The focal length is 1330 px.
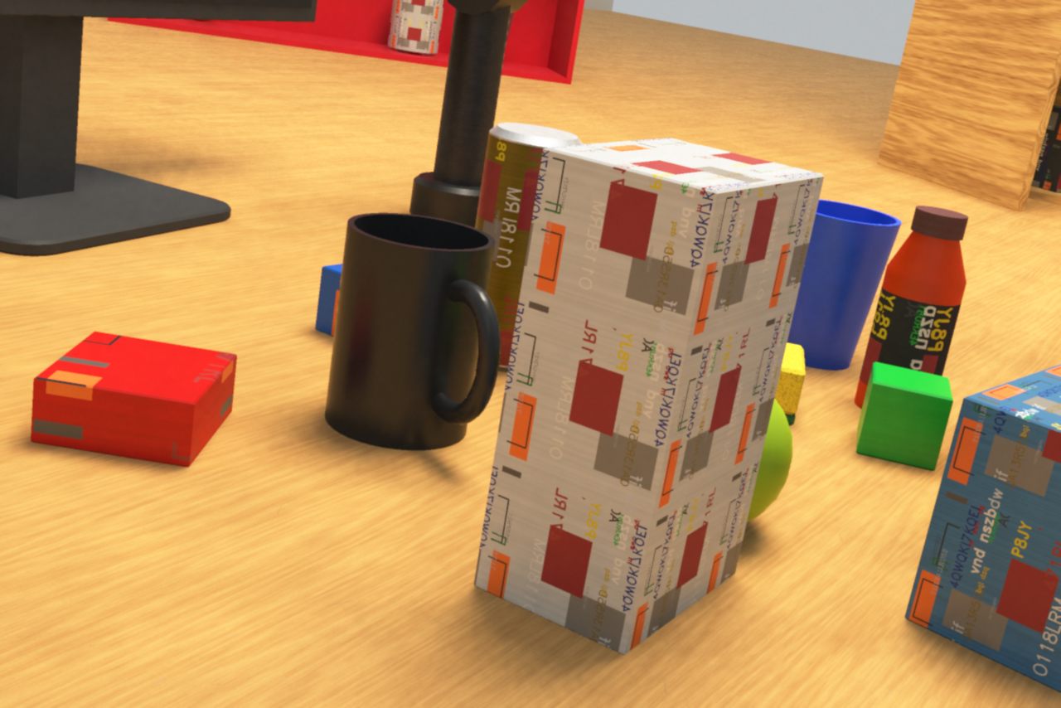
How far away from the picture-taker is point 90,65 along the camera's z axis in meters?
1.652

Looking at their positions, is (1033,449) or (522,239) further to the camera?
(522,239)

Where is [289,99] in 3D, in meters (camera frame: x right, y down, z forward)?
(-0.299, -0.317, 1.648)

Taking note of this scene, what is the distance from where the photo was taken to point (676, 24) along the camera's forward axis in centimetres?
539.7

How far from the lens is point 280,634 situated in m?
0.446

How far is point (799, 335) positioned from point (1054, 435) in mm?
377

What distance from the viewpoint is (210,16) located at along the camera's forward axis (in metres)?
1.035

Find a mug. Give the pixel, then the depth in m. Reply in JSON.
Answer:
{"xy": [412, 332], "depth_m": 0.599}

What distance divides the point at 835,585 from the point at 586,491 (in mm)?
145

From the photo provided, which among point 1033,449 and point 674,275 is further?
point 1033,449

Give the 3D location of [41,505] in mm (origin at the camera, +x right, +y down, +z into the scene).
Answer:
(-187, 58, 508)

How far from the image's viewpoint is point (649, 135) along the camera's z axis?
186.0 cm

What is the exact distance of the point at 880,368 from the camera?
0.725 m

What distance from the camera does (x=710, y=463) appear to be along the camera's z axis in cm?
48.4

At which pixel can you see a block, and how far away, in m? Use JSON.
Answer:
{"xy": [904, 416], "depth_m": 0.700}

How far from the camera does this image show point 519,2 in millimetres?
1066

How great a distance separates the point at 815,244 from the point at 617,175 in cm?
42.4

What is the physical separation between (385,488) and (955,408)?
0.412 meters
